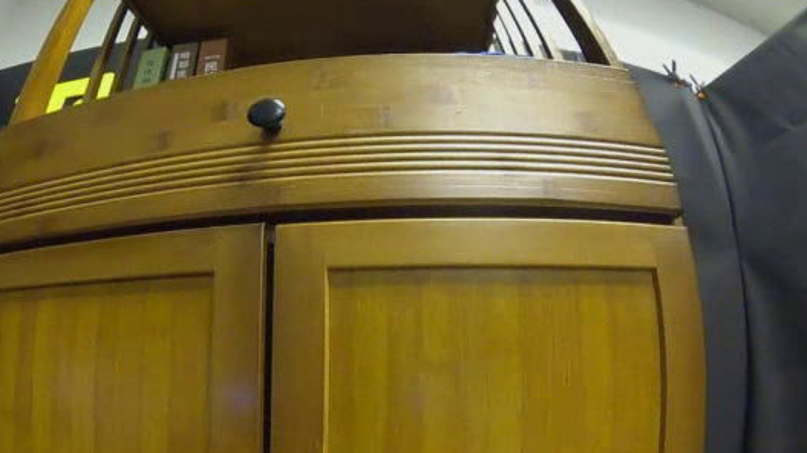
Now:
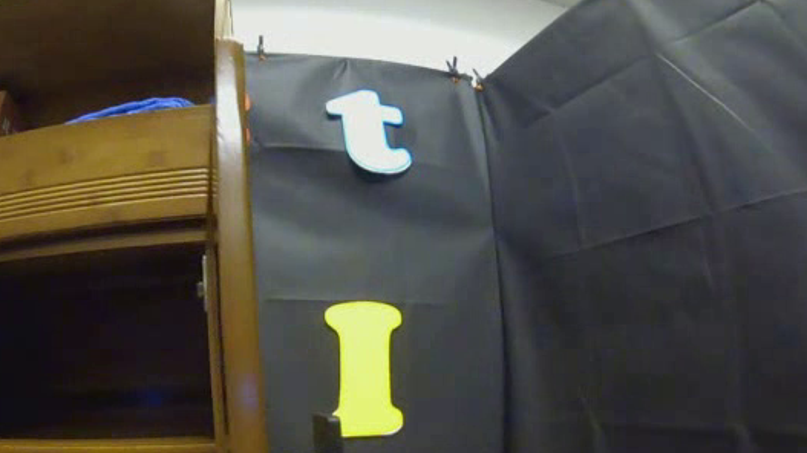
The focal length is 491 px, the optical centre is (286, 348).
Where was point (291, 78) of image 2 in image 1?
hidden
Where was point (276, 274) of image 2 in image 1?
hidden
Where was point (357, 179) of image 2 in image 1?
hidden
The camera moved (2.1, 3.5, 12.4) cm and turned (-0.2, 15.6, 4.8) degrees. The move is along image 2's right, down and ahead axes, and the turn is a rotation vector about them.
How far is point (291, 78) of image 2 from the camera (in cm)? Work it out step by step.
Match in image 1: hidden, so can't triangulate
Depth by eye ≈ 66.3 cm
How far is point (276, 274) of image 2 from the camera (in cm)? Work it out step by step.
Match in image 1: hidden, so can't triangulate
Depth by eye ≈ 62.2 cm
